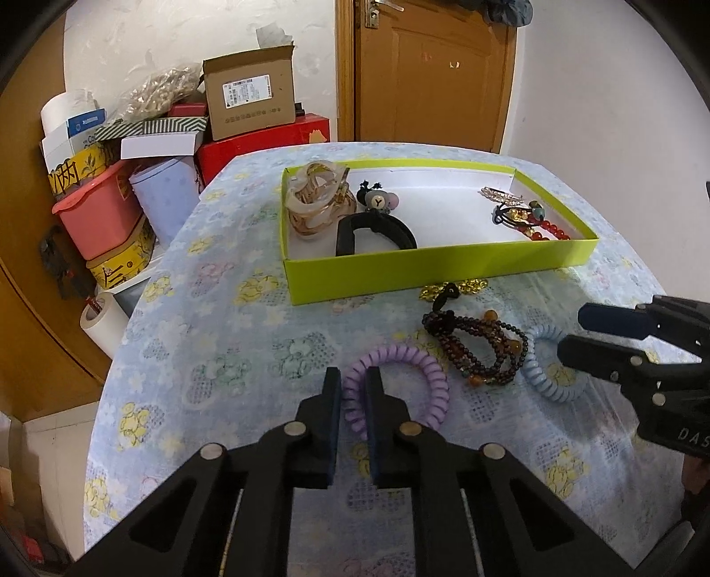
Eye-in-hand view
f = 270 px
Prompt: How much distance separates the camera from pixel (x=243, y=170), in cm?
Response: Approx. 32.7 cm

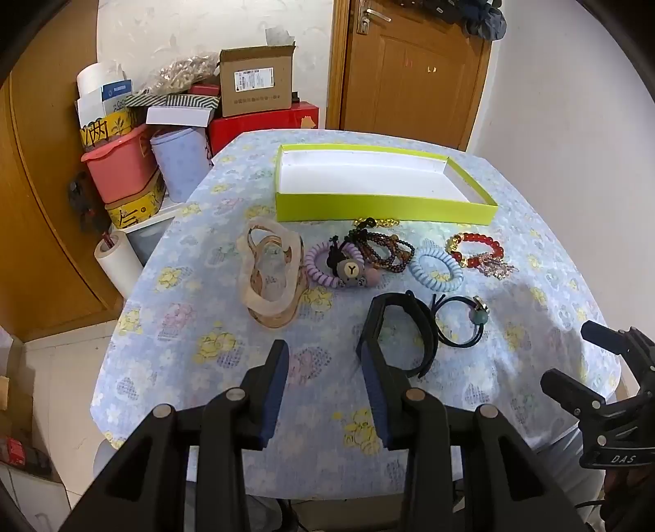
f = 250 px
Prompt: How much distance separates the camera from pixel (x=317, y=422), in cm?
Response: Approx. 13.2 cm

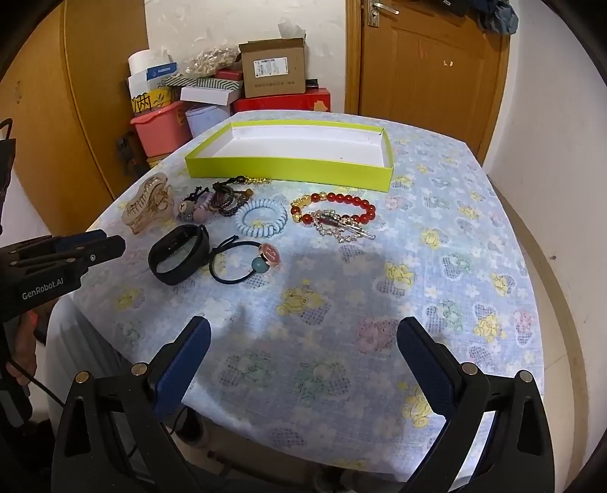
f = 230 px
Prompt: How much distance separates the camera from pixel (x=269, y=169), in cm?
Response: Approx. 26.7 cm

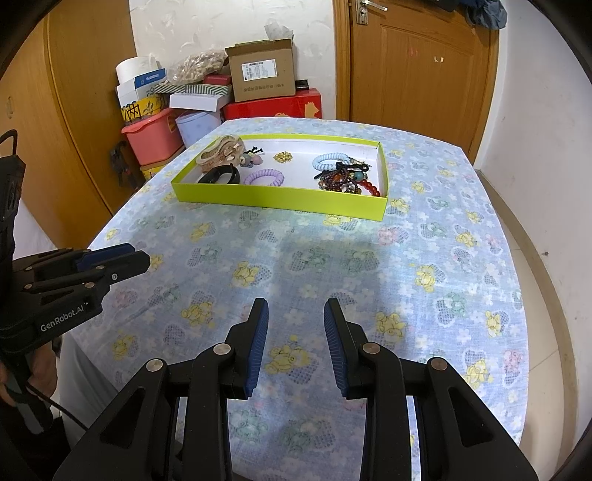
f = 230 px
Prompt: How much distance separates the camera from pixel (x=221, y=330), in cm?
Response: Approx. 17.1 cm

